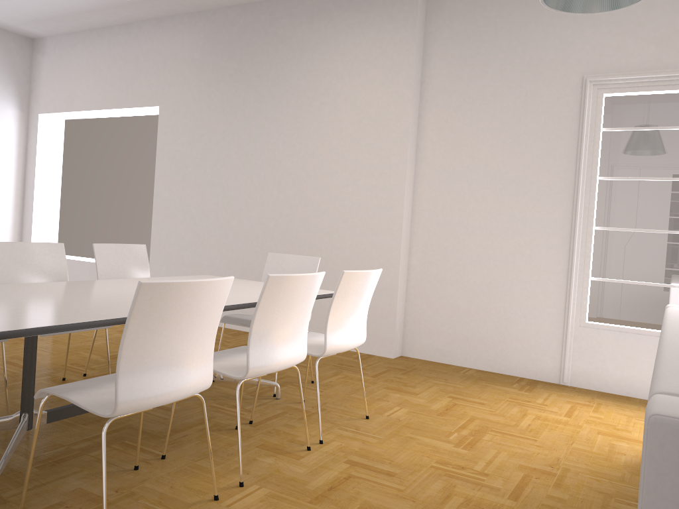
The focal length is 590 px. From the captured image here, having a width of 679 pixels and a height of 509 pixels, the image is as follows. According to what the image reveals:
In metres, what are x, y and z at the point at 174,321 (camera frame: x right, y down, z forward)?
(-0.59, 0.28, 2.10)

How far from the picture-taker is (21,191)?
8.18 metres

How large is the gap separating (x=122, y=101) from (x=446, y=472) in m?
6.14

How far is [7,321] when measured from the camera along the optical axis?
2144 millimetres

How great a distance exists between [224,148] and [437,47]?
8.20 feet

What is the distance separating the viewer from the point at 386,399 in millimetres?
4029

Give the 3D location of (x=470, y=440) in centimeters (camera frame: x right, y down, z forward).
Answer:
(74, 112, 333)

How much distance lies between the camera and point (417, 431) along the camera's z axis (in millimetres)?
3430

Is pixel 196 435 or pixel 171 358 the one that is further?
pixel 196 435

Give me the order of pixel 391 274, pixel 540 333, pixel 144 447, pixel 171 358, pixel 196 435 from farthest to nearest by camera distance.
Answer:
pixel 391 274
pixel 540 333
pixel 196 435
pixel 144 447
pixel 171 358

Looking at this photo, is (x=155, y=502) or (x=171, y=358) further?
(x=155, y=502)

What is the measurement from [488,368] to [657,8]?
10.4ft

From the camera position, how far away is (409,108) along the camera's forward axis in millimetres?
5339

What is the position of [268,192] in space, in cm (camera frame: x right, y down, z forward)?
(-74, -52, 611)

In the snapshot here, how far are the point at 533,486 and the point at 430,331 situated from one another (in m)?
2.66

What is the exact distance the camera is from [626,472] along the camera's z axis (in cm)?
302

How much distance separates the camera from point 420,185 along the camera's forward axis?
5.47m

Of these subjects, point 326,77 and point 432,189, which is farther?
point 326,77

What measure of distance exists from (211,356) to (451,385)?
8.74 feet

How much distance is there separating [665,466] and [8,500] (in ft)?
7.63

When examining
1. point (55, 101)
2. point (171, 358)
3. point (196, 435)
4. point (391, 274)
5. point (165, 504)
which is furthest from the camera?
point (55, 101)

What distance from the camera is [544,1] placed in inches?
107

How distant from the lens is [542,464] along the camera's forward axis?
3037 mm
